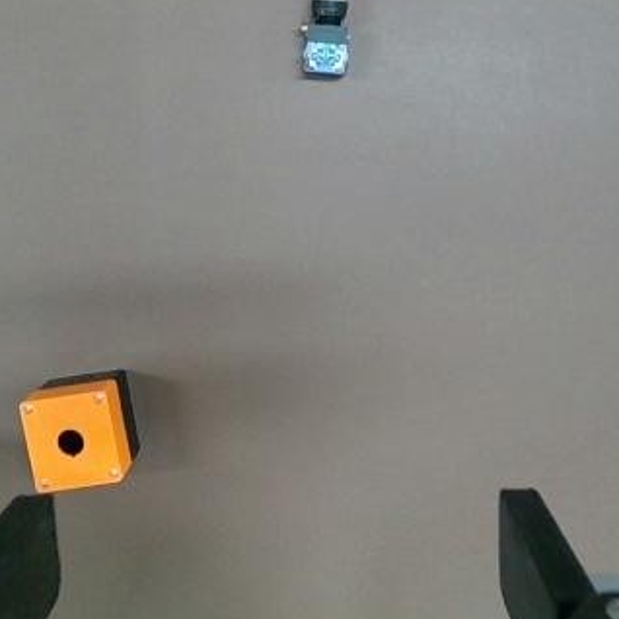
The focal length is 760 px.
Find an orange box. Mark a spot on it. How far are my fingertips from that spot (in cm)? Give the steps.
Where the fingertips would meet: pixel (278, 505), depth ≈ 16.4 cm
Orange box: pixel (78, 421), depth ≈ 60.6 cm
Forward = object depth − fingertip depth = 60.6 − 16.4 = 44.2 cm
Right of the fingertips ≈ -19.0 cm
Down from the fingertips ≈ 9.4 cm
Distance = √(forward² + right² + down²) = √(44.2² + (-19.0)² + 9.4²) = 49.0 cm
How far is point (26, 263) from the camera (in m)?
0.655
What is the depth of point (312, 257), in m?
0.655
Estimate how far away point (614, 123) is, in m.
0.642
